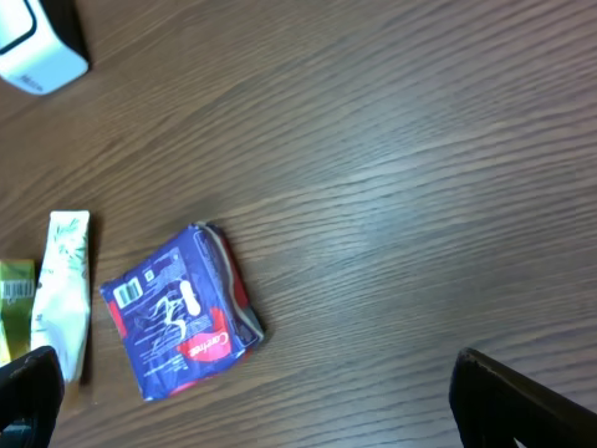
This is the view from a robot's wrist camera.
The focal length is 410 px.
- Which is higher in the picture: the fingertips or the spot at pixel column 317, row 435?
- The fingertips.
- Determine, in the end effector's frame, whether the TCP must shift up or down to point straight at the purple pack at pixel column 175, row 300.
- Down.
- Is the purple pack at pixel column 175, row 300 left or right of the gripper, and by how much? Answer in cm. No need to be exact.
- 7 cm left.
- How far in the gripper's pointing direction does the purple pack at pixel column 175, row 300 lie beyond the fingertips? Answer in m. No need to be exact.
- Roughly 0.22 m.
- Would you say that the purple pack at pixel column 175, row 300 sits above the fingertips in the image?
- Yes.
